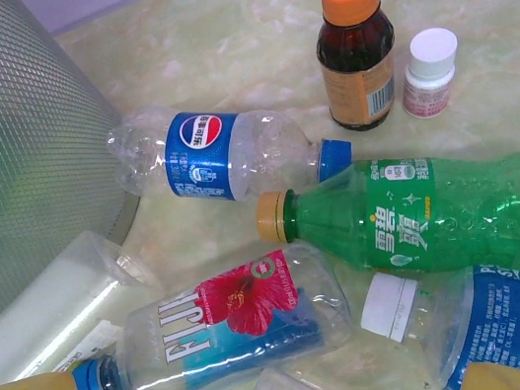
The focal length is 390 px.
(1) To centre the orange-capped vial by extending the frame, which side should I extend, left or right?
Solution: right
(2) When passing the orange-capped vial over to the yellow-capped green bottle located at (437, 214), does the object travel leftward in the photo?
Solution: no
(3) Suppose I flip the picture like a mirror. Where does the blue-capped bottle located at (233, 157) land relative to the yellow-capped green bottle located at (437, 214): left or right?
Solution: right
